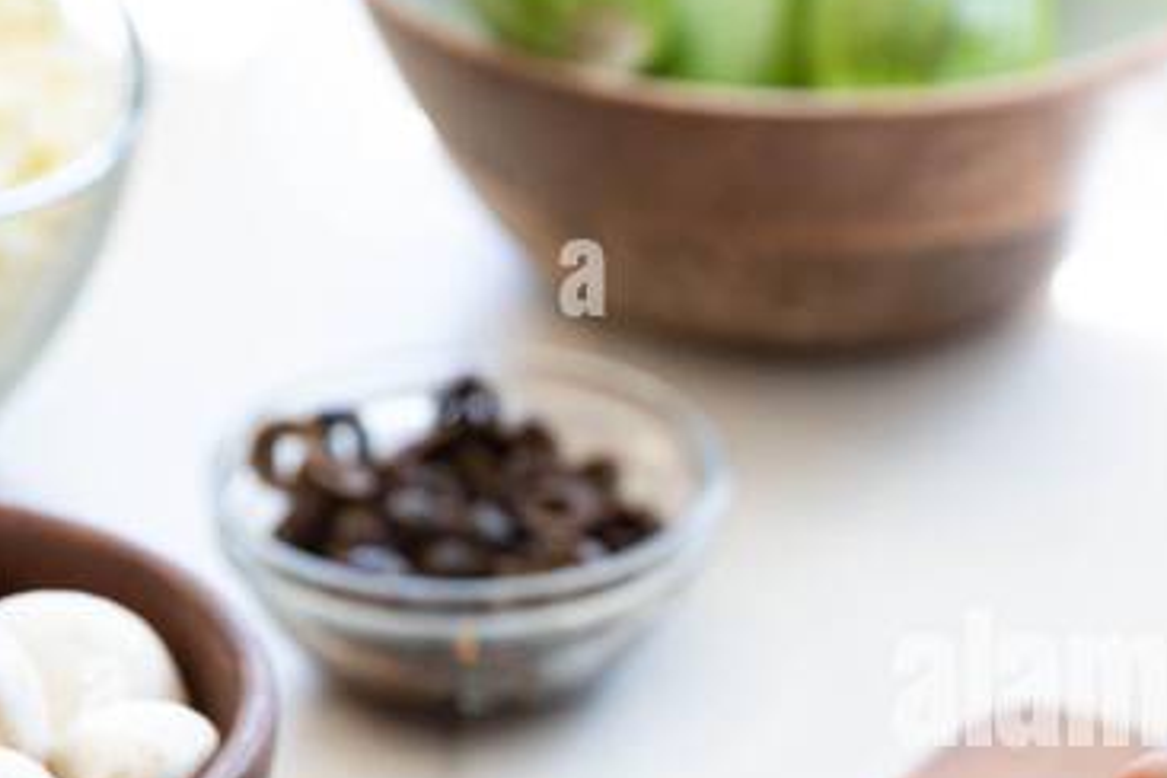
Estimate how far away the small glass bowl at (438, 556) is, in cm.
113.4
